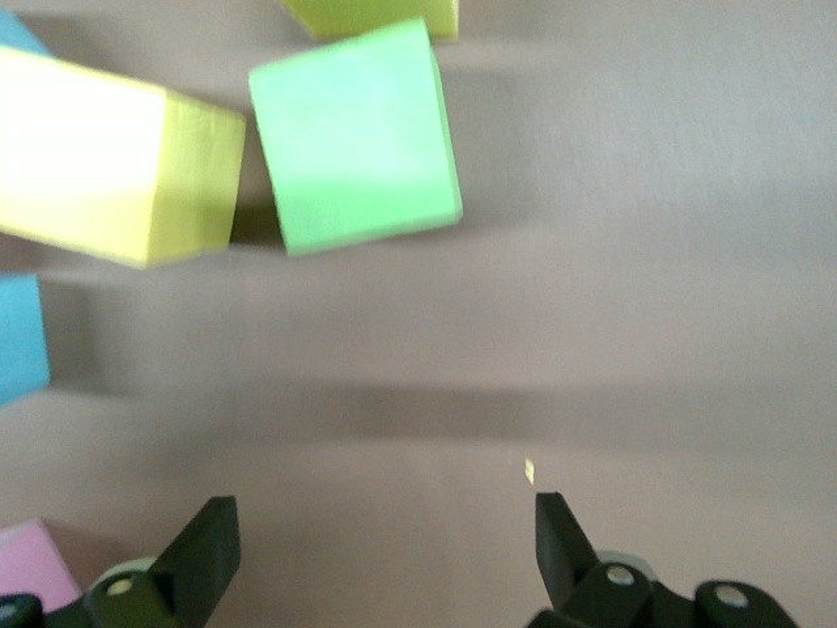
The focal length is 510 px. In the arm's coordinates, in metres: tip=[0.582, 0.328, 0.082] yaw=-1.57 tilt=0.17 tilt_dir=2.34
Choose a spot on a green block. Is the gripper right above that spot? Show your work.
Green block: pixel (355, 138)
Going straight down, the gripper lands at: (419, 398)
Offset right in the image ≈ -0.012 m
Offset up in the image ≈ 0.114 m
Image right, in the arm's axes = (cos(yaw), sin(yaw)) = (cos(-1.57), sin(-1.57)) = (0.001, -1.000)
Image up, in the arm's axes = (-sin(yaw), cos(yaw)) = (1.000, 0.001)
Move = offset right · image right + offset up · image up = -0.012 · (0.001, -1.000) + 0.114 · (1.000, 0.001) = (0.114, 0.012) m
New position = tip + move = (0.582, 0.328) + (0.114, 0.012) = (0.696, 0.340) m
Length of the move = √(0.114² + 0.012²) = 0.115 m
Lined up (within 0.02 m)? 0.115 ≥ 0.02, so no
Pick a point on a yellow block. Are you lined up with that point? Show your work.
Yellow block: pixel (111, 157)
Going straight down, the gripper lands at: (419, 398)
Offset right in the image ≈ -0.096 m
Offset up in the image ≈ 0.110 m
Image right, in the arm's axes = (cos(yaw), sin(yaw)) = (cos(-1.57), sin(-1.57)) = (0.001, -1.000)
Image up, in the arm's axes = (-sin(yaw), cos(yaw)) = (1.000, 0.001)
Move = offset right · image right + offset up · image up = -0.096 · (0.001, -1.000) + 0.110 · (1.000, 0.001) = (0.110, 0.096) m
New position = tip + move = (0.582, 0.328) + (0.110, 0.096) = (0.692, 0.424) m
Length of the move = √(0.110² + 0.096²) = 0.146 m
Lined up (within 0.02 m)? 0.146 ≥ 0.02, so no
